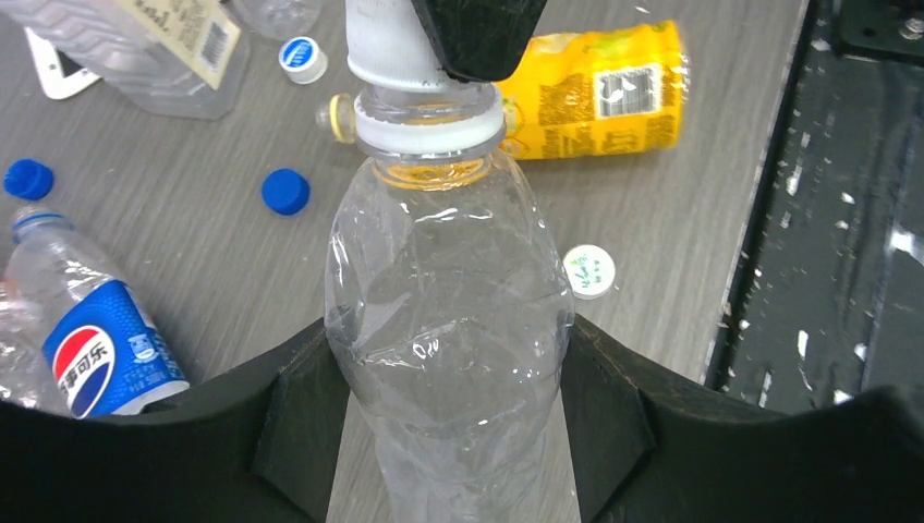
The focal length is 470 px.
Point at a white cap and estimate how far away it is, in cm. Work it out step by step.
Position in the image: (303, 59)
Edges: (289, 41), (317, 79)
Size in the image = sqrt((317 - 289)**2 + (79 - 41)**2) = 47 px
Real size ~ 3.3 cm
Depth = focal length * real size / size in the image = 470 * 3.3 / 47 = 33.0 cm
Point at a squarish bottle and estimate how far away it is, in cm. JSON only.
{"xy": [450, 304], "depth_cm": 10.4}
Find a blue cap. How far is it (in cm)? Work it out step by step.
Position in the image: (29, 179)
Edges: (23, 197), (35, 160)
Size in the image = sqrt((35 - 23)**2 + (197 - 160)**2) = 39 px
Real size ~ 3.0 cm
Depth = focal length * real size / size in the image = 470 * 3.0 / 39 = 36.2 cm
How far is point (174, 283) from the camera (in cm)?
32.3
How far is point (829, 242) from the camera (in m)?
0.260
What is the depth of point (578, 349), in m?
0.118
